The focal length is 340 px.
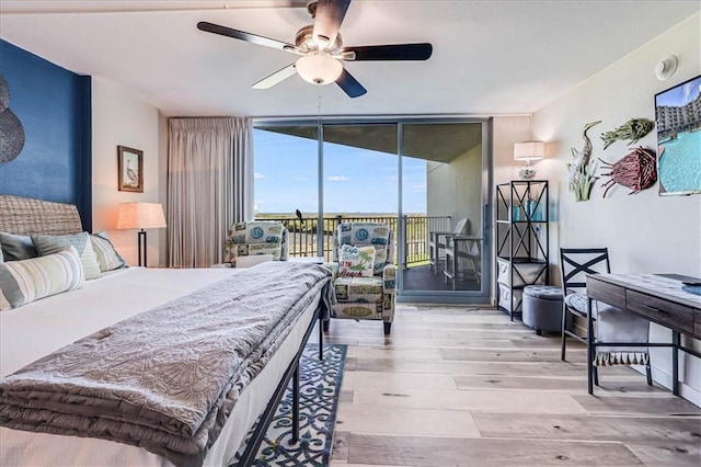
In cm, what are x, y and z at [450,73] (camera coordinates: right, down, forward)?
(95, -152, 328)

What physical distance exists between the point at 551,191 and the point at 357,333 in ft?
9.48

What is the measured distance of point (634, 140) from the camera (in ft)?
9.17

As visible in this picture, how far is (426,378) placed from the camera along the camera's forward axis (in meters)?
2.59

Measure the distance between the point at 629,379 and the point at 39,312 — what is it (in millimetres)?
3781

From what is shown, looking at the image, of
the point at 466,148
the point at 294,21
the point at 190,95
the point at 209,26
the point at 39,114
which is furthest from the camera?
the point at 466,148

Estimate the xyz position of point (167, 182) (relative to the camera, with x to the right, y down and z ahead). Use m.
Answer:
(-2.52, -0.70, 4.74)

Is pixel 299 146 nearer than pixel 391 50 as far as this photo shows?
No

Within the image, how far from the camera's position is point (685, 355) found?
2.35m

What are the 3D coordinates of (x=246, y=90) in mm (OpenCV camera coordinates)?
(-1114, -1539, 3711)

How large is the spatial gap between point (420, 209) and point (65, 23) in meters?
4.09

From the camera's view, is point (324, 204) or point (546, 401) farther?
point (324, 204)

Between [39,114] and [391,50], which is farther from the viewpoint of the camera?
[39,114]

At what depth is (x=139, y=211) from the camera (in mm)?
3547

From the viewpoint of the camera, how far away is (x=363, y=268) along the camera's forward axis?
12.8 ft

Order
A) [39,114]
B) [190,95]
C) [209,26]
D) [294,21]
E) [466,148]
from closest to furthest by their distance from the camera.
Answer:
[209,26] < [294,21] < [39,114] < [190,95] < [466,148]

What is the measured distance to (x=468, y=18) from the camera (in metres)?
2.34

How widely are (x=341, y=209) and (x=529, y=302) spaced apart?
8.85 ft

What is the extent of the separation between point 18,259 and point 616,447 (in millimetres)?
3739

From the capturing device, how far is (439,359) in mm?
2941

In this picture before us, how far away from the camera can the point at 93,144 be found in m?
3.43

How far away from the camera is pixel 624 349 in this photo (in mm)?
2469

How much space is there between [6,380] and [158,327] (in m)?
0.41
